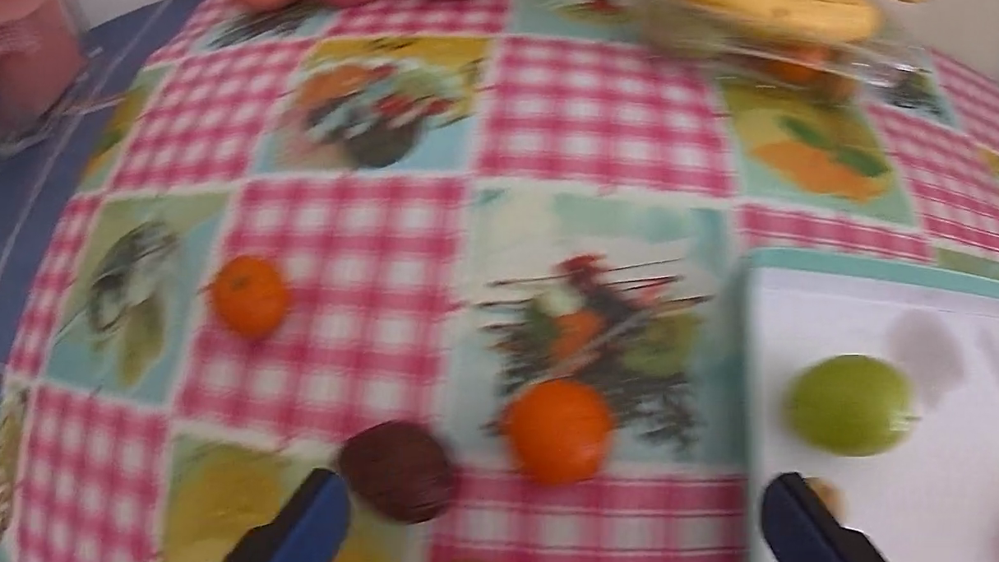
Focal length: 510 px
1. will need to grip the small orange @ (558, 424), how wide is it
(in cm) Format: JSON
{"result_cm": 3.4}
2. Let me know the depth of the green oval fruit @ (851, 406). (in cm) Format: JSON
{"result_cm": 15.8}
